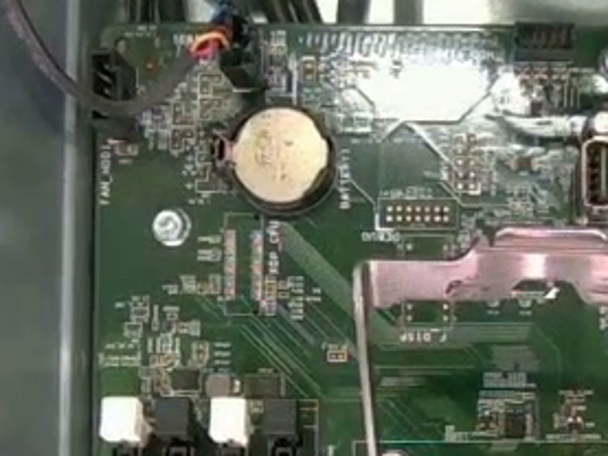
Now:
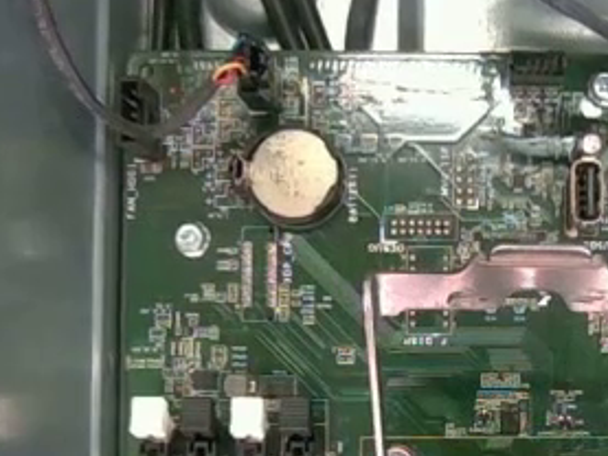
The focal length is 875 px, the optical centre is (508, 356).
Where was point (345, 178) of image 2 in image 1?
[337, 160]
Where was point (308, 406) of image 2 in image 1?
[295, 408]
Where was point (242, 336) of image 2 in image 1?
[225, 331]
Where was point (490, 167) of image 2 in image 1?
[493, 149]
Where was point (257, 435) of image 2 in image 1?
[240, 439]
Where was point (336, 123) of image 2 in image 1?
[328, 102]
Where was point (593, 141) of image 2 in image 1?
[605, 120]
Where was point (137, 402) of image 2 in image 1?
[108, 403]
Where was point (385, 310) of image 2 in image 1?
[378, 301]
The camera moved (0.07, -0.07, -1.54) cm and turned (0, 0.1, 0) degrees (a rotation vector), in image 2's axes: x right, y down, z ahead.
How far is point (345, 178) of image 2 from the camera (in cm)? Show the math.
Match in image 1: (337, 160)
Lens distortion: small
Without the rotation = (337, 160) rotated by (0, -0.1, 0) degrees = (335, 160)
Shift in y = 160 - 178 = -18 px
Pixels from centre = 160 - 356 = -196 px
Depth = (focal length * move down - pixels from centre * move ahead) / shift = (875 * (-0.07) - (-196) * (-1.54)) / (-18) = (-61.25 - 301.84) / (-18) = -363.09 / (-18) = 20.2 cm
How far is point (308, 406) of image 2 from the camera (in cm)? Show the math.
Match in image 1: (295, 408)
Lens distortion: small
Without the rotation = (295, 408) rotated by (0, -0.1, 0) degrees = (293, 408)
Shift in x = 293 - 308 = -15 px
Pixels from centre = 293 - 508 = -215 px
Depth = (focal length * move right - pixels from centre * move ahead) / shift = (875 * 0.07 - (-215) * (-1.54)) / (-15) = (61.25 - 331.1) / (-15) = -269.85 / (-15) = 18.0 cm
